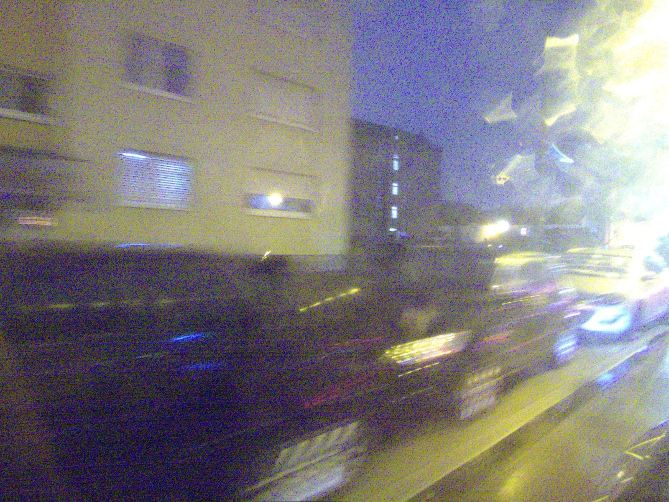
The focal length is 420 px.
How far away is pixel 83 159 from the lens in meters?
9.14

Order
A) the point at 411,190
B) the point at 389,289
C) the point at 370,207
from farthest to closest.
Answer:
1. the point at 411,190
2. the point at 370,207
3. the point at 389,289

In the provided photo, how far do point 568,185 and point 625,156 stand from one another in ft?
257

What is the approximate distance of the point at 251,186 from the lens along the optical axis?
1215 centimetres

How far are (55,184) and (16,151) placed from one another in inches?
37.8

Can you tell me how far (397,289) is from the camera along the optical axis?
4370 mm

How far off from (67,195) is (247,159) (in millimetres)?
4775

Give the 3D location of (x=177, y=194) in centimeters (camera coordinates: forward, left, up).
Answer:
(1071, 418, 144)

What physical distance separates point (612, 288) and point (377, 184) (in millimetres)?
60700

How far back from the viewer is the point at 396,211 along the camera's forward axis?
226ft

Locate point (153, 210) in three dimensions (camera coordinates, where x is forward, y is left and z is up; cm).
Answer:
(1022, 460, 99)

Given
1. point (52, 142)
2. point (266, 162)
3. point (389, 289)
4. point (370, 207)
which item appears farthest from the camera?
point (370, 207)

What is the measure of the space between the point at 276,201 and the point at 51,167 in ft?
21.3

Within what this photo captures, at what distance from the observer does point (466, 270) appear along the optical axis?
18.4 feet

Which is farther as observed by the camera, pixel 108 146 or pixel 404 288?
pixel 108 146

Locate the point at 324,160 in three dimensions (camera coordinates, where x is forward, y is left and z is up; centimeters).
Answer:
(1371, 36, 290)

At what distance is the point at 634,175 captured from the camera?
72555 mm

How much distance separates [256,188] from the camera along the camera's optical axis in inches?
483

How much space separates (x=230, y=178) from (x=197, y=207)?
1.25m

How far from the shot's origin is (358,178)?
210ft

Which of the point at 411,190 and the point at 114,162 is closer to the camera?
the point at 114,162

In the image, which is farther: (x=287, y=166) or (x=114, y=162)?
(x=287, y=166)

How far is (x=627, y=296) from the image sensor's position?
699 cm
